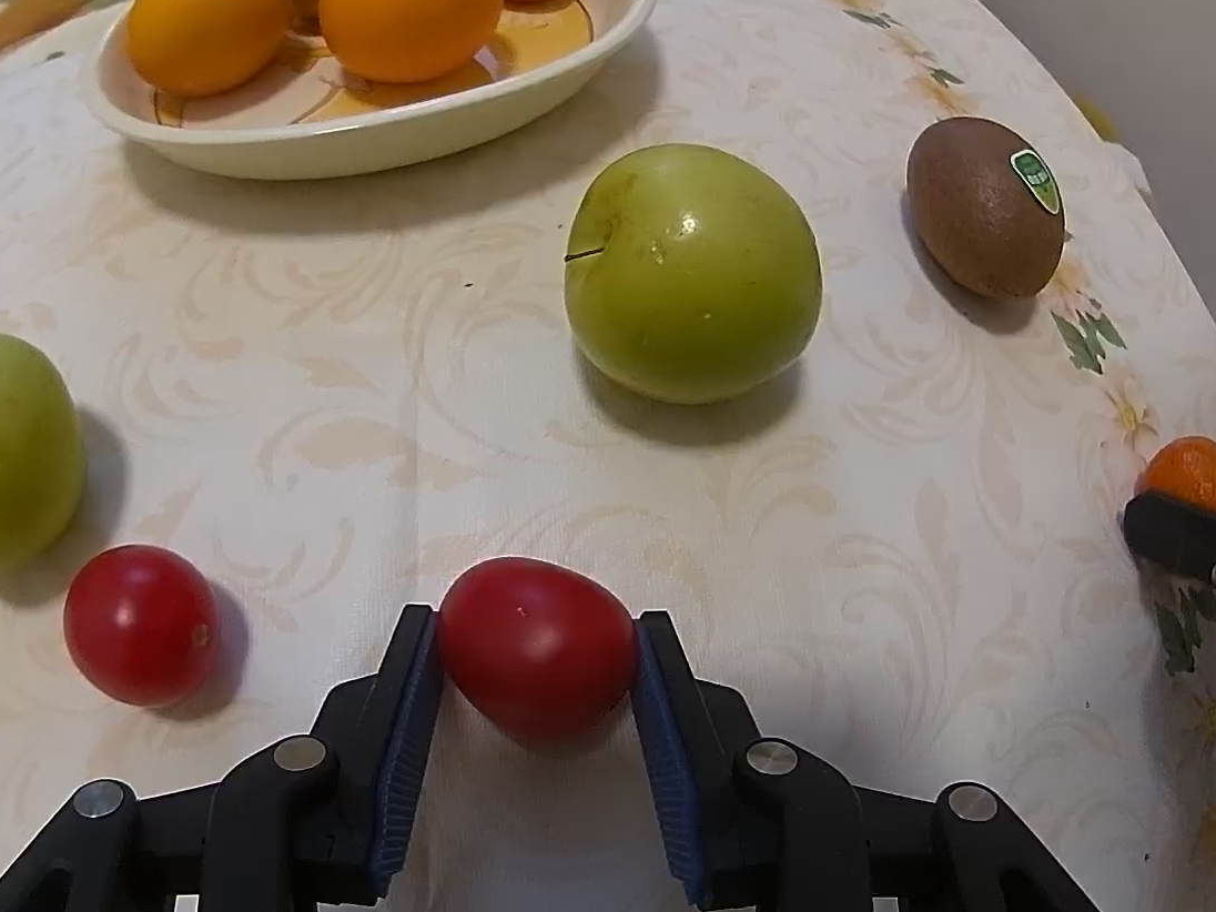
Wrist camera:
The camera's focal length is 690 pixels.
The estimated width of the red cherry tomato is 3.4 centimeters.
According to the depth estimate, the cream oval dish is 16.6 centimeters from the camera.
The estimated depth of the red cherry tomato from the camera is 10.2 centimeters.
